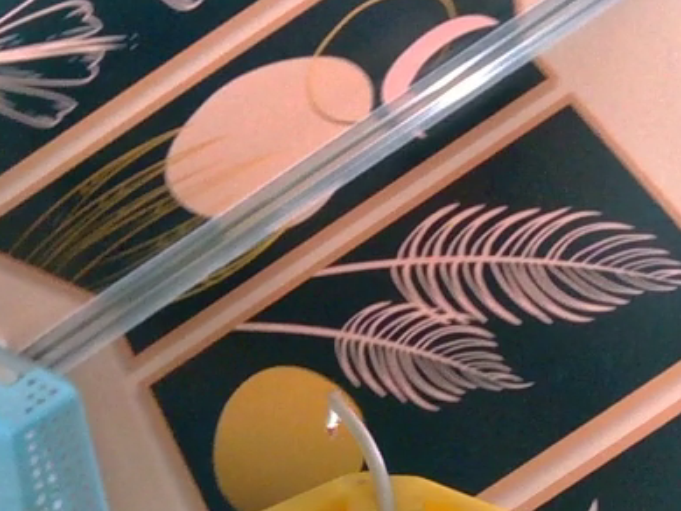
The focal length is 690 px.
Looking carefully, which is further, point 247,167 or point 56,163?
point 247,167

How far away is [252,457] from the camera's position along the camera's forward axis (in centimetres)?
78.7

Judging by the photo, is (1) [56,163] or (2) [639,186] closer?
(1) [56,163]

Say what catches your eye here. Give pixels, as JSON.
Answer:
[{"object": "thin white cable", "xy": [379, 466]}]

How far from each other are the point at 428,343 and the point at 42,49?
477 millimetres

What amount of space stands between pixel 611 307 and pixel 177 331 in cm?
50.8

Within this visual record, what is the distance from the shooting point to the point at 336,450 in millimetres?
764

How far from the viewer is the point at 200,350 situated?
0.842 m

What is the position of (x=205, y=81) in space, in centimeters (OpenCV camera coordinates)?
(-12.6, -16.3, 65.3)

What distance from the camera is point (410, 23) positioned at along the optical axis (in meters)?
0.734

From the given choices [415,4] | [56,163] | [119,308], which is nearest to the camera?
[56,163]

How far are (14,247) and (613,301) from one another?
625 millimetres

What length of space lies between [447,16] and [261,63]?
0.742 ft

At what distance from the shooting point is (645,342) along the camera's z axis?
0.710 meters

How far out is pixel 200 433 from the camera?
812mm

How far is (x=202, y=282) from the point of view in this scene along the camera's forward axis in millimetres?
869

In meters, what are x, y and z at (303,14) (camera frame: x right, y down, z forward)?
(-0.034, -0.224, 0.648)

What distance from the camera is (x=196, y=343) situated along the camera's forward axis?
0.847m
